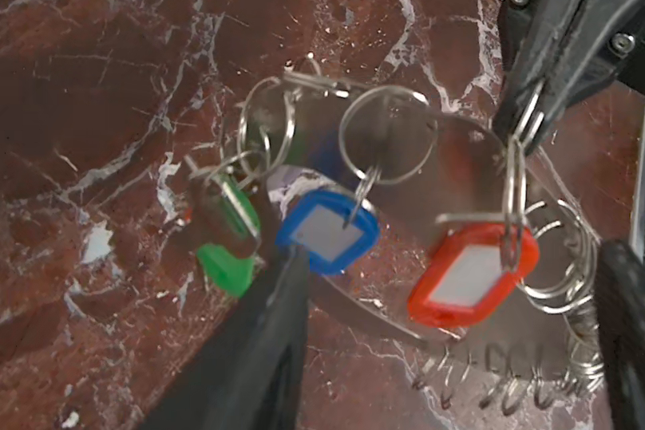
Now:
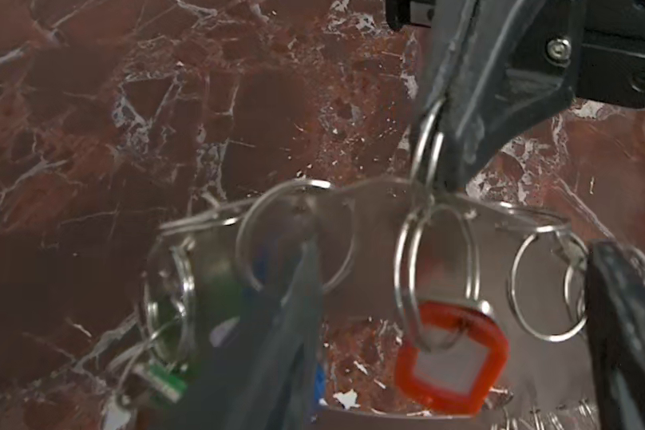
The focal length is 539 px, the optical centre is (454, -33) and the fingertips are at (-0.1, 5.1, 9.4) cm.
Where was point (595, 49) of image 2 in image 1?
out of view
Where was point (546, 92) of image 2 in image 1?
[601, 77]
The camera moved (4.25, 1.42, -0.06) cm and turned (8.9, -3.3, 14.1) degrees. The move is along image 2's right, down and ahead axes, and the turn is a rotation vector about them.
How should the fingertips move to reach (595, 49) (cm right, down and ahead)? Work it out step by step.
Match in image 1: out of view, so can't triangulate
Depth by eye ≈ 17.4 cm
Right of the camera ≈ 4.6 cm
Down from the camera ≈ 2.5 cm
From the fingertips = (right, down, depth) - fingertips = (4.6, 2.5, 17.4) - (-0.1, 5.1, 9.4) = (4.7, -2.6, 8.0) cm
Would closing now pinch that exact spot? no
